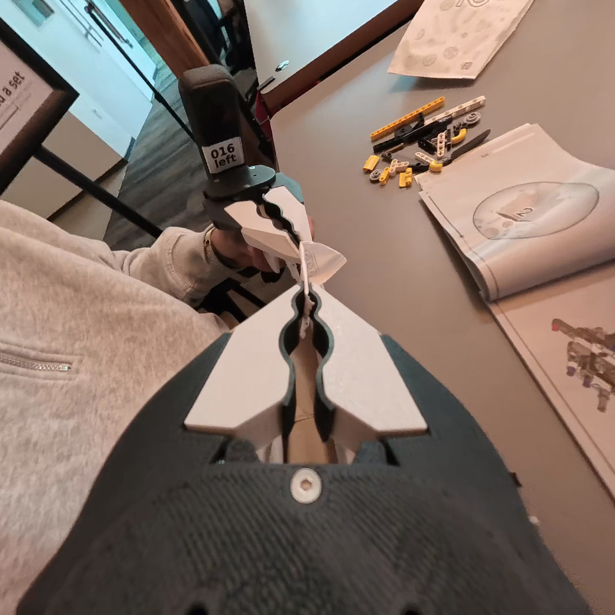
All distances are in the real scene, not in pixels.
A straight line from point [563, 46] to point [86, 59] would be 202.4 inches long.
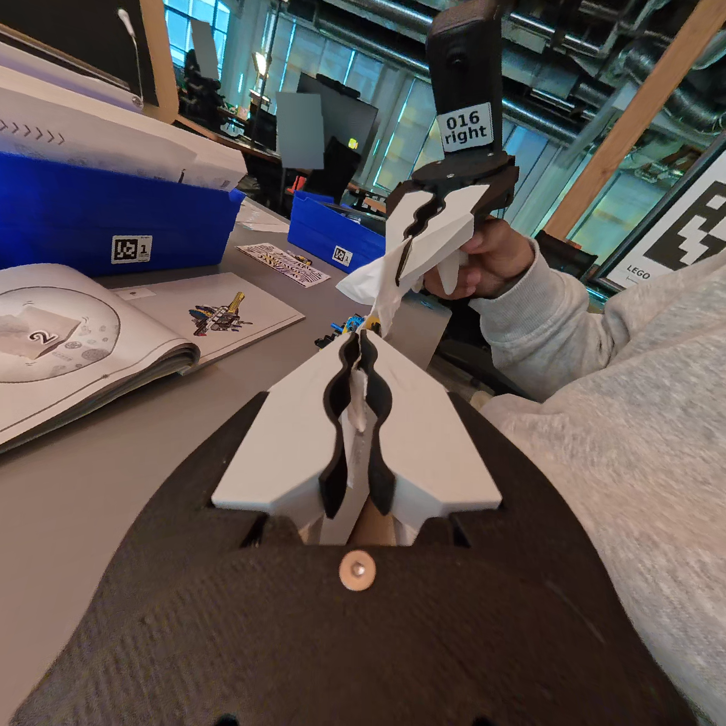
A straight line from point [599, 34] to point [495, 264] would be 195.6 inches long.
